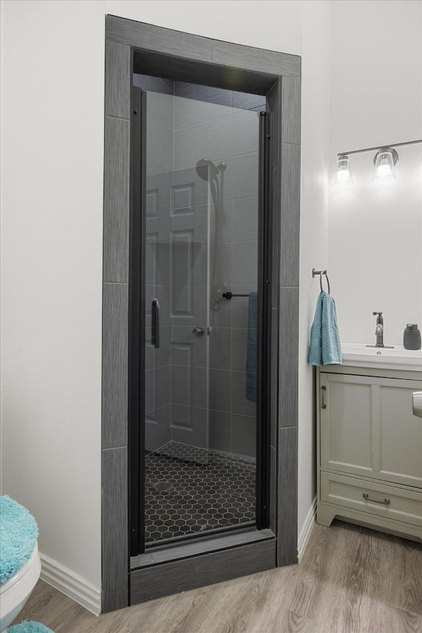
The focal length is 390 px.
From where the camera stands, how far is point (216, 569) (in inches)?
63.3

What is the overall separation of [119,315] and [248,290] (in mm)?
633

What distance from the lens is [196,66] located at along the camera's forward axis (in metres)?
1.55

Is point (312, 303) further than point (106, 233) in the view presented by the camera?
Yes

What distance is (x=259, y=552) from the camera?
1.68 metres

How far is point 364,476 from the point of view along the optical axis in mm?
1951

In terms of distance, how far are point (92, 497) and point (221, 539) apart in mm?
593

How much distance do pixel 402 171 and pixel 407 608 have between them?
6.88ft

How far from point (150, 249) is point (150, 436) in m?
0.82

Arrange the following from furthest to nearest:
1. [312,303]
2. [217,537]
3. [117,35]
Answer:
[312,303]
[217,537]
[117,35]

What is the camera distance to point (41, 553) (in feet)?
5.30

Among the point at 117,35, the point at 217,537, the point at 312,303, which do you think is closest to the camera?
the point at 117,35

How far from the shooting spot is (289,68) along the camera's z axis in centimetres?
165

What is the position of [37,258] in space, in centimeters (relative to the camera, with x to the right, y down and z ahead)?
(-67, -22, 153)

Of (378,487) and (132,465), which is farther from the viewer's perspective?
(378,487)

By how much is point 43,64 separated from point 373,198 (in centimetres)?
181

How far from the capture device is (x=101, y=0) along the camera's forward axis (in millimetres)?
1377

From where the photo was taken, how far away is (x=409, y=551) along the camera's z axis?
186 cm

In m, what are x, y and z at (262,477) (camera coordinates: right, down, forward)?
(0.23, 0.71, 1.75)

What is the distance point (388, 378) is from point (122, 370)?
126 cm

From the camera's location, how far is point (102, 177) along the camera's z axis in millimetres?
1404

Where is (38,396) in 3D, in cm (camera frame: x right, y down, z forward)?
(-68, 32, 156)

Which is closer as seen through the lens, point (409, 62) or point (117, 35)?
point (117, 35)
